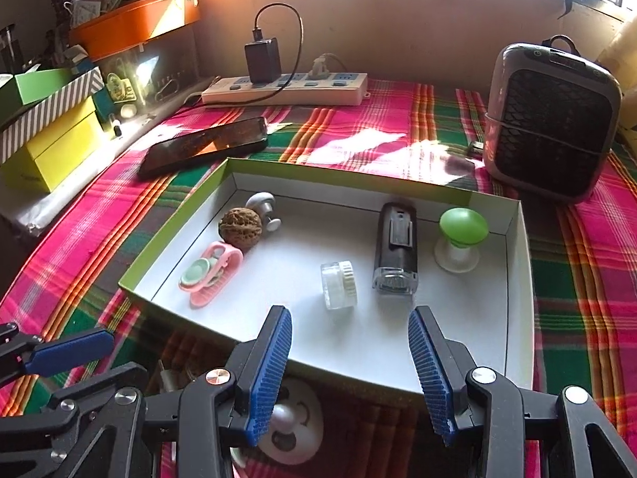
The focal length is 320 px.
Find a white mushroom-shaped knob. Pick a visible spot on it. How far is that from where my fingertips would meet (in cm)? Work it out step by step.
Where the fingertips would meet: pixel (349, 322), depth ~ 12.9 cm
White mushroom-shaped knob: pixel (260, 202), depth ~ 23.5 cm
Forward = object depth - fingertip depth = 23.5 - 12.9 = 10.6 cm
Right of the fingertips ~ -6.5 cm
Down from the fingertips ~ -6.0 cm
Distance = sqrt(forward**2 + right**2 + down**2) = sqrt(10.6**2 + (-6.5)**2 + (-6.0)**2) = 13.8 cm
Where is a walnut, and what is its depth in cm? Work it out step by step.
Pixel: (240, 228)
Opposite edges: (222, 218), (260, 237)
Size in the image = sqrt((260 - 222)**2 + (237 - 218)**2) = 42 px
Actual size ~ 3.1 cm
Distance from the camera = focal length * actual size / size in the image = 320 * 3.1 / 42 = 23.6 cm
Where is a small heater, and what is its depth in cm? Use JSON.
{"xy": [551, 107], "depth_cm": 20.5}
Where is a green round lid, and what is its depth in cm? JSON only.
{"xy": [464, 228], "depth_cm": 19.5}
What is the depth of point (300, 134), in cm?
35.2
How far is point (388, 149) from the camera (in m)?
0.322
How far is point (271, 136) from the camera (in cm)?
36.1
